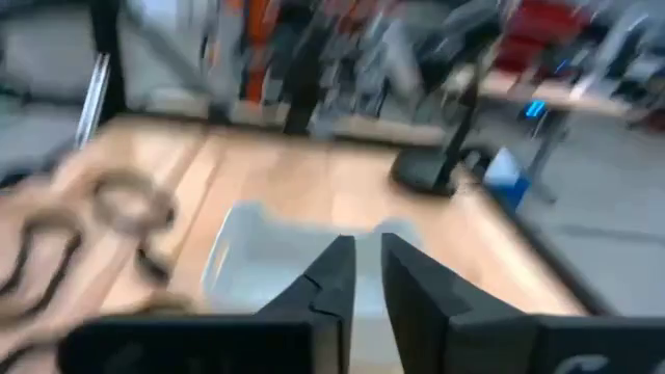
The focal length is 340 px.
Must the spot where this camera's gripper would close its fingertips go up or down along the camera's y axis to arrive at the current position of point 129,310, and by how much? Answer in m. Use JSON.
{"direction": "down", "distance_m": 0.093}

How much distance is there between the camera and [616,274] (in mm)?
1917

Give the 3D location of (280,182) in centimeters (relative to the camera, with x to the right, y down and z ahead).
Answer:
(-8.8, -1.0, 54.8)

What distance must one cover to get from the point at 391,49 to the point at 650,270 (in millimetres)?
2505

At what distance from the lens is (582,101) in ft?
8.029

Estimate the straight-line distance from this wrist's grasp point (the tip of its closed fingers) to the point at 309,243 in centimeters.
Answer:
27.4

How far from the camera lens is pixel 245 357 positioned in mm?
35

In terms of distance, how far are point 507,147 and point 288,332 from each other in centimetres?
375.7

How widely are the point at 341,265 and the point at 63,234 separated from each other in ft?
1.387

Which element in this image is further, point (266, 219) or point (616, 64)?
point (616, 64)

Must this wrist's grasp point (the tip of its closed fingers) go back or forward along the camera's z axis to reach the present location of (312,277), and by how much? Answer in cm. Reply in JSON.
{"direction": "back", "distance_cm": 3.5}

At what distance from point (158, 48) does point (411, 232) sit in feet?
1.816

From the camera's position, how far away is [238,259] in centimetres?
35.5

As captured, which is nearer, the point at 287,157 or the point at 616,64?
the point at 287,157

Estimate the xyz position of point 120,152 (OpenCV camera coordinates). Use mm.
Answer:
(-351, -59, 547)

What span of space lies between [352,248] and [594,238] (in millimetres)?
2777

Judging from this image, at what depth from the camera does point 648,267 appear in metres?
2.045

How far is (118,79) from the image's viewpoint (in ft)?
2.046

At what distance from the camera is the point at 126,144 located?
0.571m

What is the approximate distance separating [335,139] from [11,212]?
51.9cm

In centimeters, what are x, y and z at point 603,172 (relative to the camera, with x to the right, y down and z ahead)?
(271.9, -15.4, 337.0)

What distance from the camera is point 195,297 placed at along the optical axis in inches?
12.99

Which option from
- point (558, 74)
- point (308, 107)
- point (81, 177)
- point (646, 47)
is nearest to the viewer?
point (81, 177)

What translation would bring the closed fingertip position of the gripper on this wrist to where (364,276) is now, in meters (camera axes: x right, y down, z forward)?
(0.022, 0.079, 0.260)

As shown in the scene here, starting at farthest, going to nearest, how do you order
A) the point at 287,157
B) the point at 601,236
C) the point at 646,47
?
the point at 646,47 → the point at 601,236 → the point at 287,157

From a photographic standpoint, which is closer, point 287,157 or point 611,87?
point 287,157

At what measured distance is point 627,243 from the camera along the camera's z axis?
224.9 centimetres
